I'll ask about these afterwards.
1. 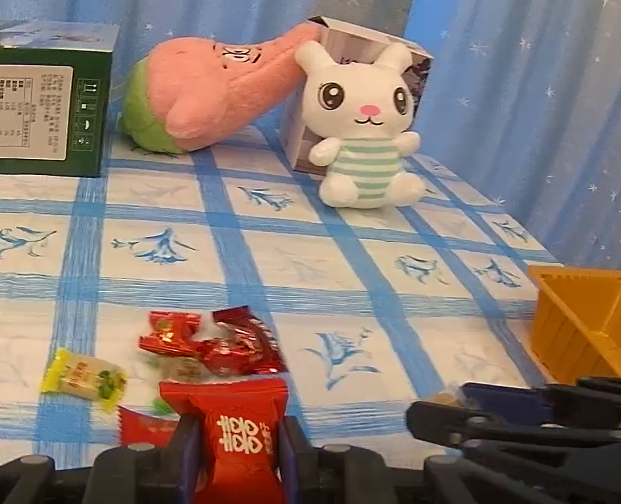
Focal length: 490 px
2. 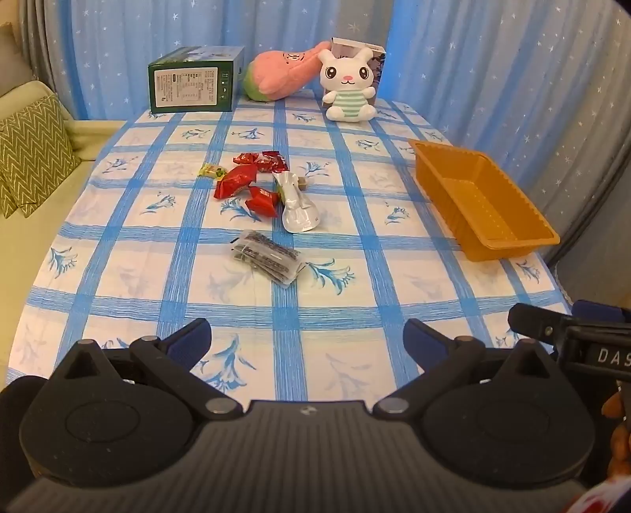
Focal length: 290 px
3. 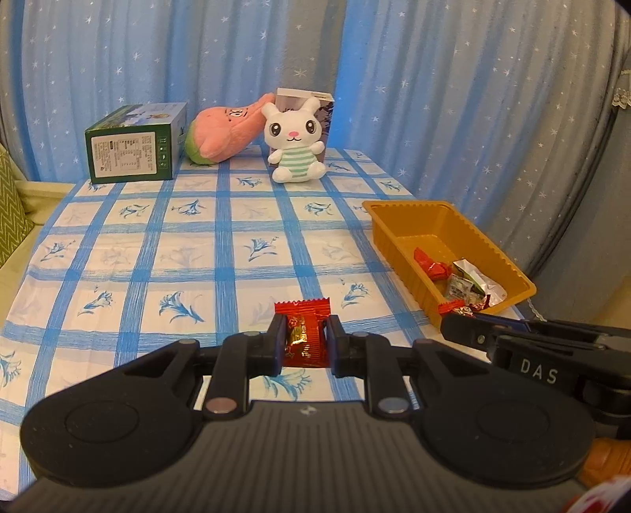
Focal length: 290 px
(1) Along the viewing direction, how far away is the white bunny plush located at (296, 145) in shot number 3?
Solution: 60.6 cm
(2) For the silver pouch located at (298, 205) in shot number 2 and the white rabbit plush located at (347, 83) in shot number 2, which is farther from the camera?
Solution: The white rabbit plush
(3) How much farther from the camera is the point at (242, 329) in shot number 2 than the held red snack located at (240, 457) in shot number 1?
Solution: 16.3 cm
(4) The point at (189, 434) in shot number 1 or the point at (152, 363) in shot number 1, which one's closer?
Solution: The point at (189, 434) in shot number 1
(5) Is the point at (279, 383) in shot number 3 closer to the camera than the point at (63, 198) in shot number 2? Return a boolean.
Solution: True
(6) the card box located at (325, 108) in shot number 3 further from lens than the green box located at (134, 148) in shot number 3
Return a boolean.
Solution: True
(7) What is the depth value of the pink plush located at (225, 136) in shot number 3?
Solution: 62.1 cm
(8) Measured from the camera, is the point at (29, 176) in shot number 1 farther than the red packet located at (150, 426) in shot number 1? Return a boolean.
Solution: True
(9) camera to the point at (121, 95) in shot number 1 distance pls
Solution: 52.1 cm
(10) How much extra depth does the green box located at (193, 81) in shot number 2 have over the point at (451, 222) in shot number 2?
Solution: 13.0 cm
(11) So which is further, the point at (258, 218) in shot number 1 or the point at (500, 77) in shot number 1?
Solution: The point at (500, 77) in shot number 1
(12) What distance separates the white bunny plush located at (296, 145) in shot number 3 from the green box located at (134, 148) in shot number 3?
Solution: 35.3 cm
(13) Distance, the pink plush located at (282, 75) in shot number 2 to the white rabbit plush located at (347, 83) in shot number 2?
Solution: 16.4 cm
